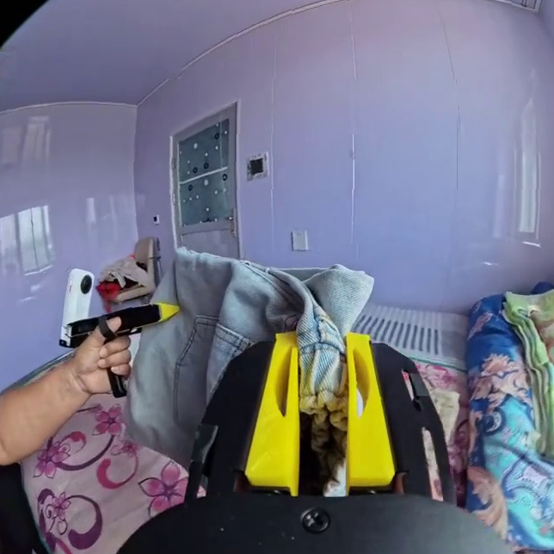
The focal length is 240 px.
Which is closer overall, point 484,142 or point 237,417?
point 237,417

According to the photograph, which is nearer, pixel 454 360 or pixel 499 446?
pixel 499 446

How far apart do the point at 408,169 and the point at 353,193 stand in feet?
1.10

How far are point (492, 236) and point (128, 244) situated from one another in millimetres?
3410

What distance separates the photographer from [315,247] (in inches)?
61.51

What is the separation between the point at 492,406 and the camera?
1.145ft

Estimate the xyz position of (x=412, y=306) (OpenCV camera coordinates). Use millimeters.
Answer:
(780, 146, 1260)

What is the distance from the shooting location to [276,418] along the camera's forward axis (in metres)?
0.07

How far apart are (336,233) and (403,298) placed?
0.56 m

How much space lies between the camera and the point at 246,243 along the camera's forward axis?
1.89 metres

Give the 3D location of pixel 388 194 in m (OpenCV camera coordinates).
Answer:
(0.591, -0.479, 1.245)

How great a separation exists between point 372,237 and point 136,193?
276.0cm

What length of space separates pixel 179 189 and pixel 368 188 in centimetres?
180.2

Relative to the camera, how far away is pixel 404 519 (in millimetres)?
29

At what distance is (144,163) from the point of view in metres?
2.54

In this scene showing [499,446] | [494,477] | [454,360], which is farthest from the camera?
[454,360]

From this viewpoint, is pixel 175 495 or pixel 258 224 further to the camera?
pixel 258 224

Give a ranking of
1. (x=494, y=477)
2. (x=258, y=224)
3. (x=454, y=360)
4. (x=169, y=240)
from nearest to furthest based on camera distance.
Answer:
(x=494, y=477) < (x=454, y=360) < (x=258, y=224) < (x=169, y=240)

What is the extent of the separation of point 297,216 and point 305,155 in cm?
39.9

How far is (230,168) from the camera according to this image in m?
1.87

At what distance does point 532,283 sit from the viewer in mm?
833

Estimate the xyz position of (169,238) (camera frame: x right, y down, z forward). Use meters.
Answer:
(-1.106, -0.423, 2.435)

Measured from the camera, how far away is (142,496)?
322 millimetres
